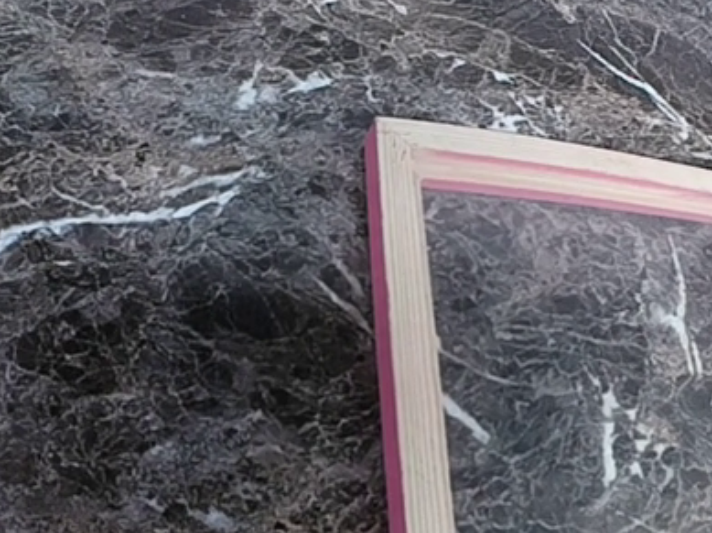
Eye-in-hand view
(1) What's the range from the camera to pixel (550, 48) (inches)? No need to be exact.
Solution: Approximately 12 inches.
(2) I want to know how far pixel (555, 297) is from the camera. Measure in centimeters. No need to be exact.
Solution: I'd say 25 centimeters.
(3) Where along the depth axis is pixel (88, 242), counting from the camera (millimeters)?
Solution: 217 millimeters from the camera.
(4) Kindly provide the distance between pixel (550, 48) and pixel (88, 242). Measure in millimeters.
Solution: The distance is about 248 millimeters.
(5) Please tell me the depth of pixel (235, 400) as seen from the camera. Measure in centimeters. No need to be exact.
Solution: The camera is 21 centimeters from pixel (235, 400).
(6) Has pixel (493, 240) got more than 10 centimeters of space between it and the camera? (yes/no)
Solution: Yes.
